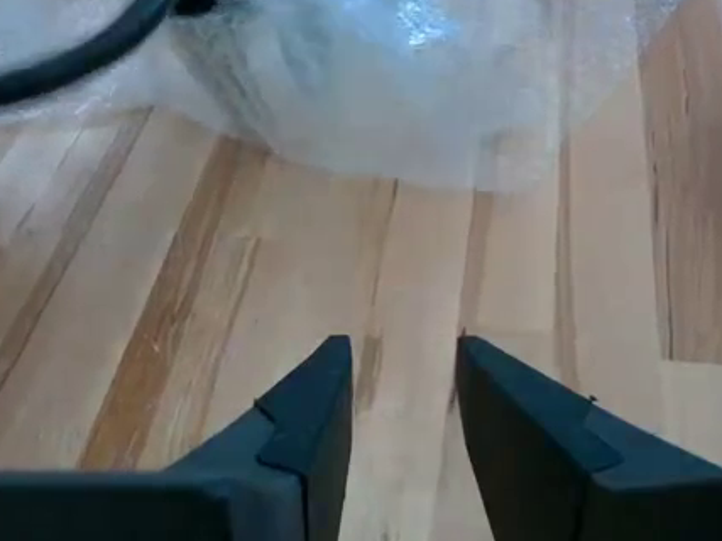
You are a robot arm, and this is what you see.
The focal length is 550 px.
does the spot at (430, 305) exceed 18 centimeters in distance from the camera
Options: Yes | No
Yes
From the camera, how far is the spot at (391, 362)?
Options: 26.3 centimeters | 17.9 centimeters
26.3 centimeters
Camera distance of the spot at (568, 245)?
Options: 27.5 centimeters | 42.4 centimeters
27.5 centimeters
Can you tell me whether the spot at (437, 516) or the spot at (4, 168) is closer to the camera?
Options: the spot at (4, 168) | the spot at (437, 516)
the spot at (437, 516)
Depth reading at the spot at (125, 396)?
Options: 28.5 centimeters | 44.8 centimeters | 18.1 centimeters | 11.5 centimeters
28.5 centimeters
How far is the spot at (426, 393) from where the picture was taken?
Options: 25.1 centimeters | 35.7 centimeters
25.1 centimeters
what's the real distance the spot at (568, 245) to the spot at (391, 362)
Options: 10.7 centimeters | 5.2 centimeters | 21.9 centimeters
10.7 centimeters
